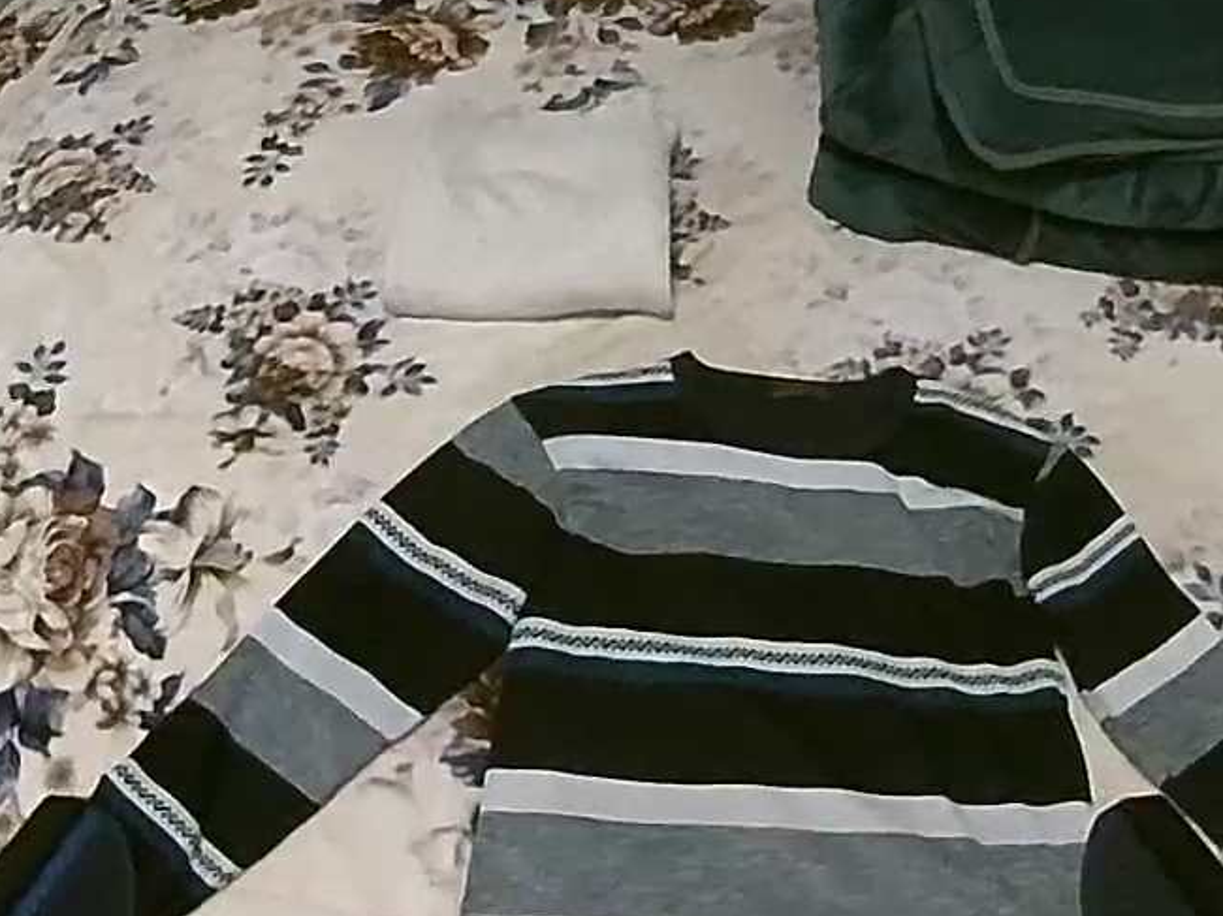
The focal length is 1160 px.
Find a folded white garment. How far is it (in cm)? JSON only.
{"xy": [533, 217], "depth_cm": 102.3}
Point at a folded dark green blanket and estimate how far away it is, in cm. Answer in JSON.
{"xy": [1178, 57], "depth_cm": 90.4}
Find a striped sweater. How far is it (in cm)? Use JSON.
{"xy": [783, 696], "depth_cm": 78.4}
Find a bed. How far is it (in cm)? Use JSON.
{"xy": [143, 358], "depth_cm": 97.0}
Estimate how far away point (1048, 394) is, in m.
0.979
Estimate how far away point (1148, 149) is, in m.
0.920
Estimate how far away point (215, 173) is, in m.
1.115
